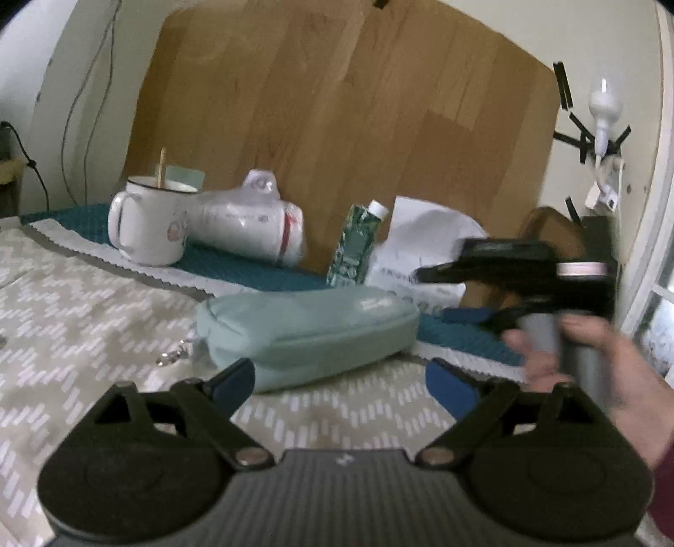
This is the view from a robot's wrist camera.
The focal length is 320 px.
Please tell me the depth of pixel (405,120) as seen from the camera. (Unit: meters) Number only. 0.452
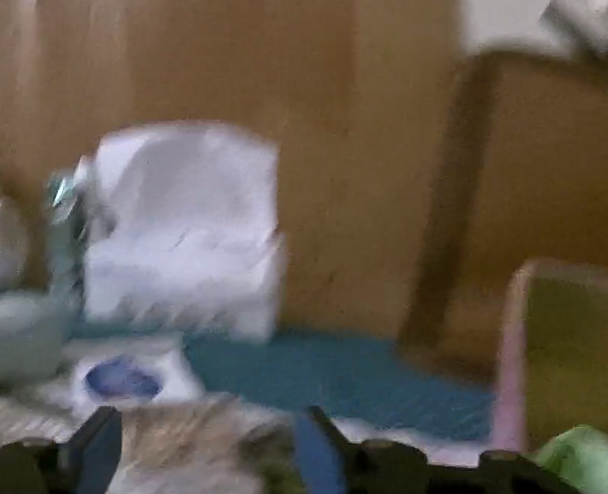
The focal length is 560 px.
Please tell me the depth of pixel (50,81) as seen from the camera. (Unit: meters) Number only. 0.488
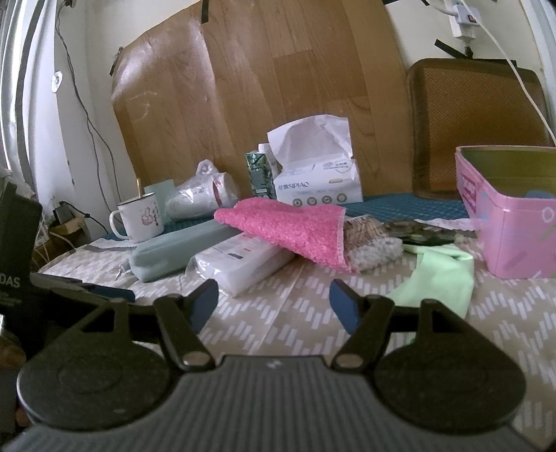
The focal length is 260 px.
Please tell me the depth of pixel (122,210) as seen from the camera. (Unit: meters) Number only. 0.406
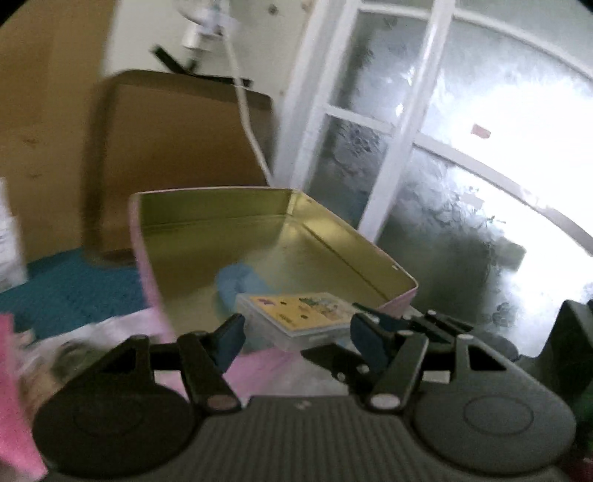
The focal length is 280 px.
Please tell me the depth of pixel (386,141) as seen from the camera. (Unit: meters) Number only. 0.479
